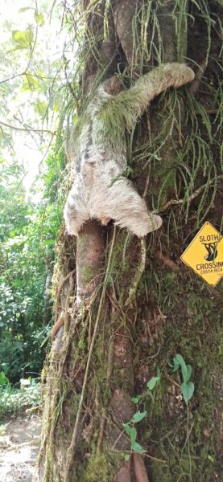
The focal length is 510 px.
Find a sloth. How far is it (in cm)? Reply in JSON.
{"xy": [112, 154], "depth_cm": 154.3}
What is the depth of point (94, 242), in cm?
161.7
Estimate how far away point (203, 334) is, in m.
1.53
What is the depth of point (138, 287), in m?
1.54
